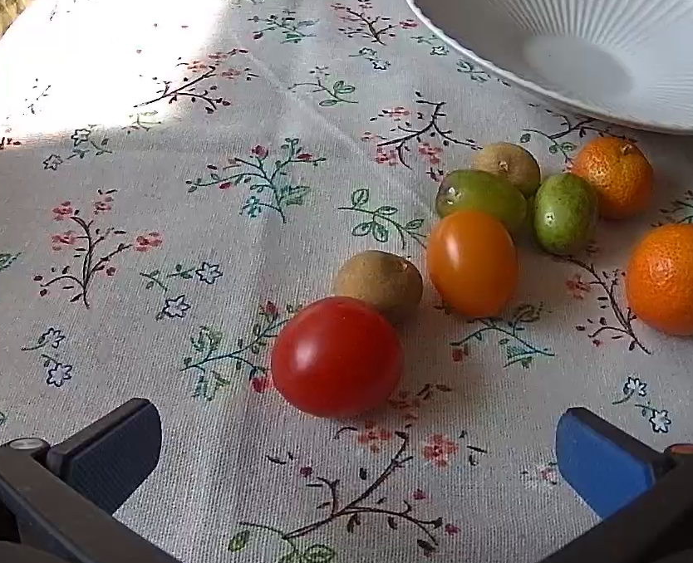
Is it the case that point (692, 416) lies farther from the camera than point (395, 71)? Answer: No
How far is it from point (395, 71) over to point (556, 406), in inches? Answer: 7.5
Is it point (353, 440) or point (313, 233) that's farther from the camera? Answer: point (313, 233)
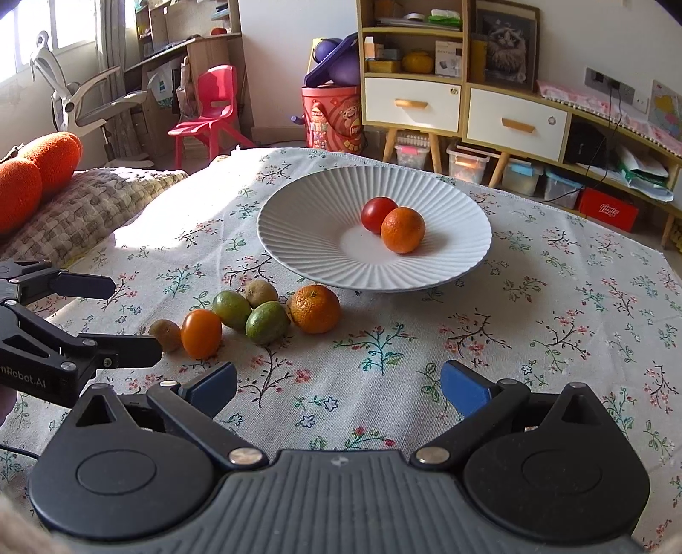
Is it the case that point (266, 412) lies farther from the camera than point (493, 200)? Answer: No
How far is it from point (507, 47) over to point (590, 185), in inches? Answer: 25.1
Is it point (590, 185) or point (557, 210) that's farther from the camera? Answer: point (590, 185)
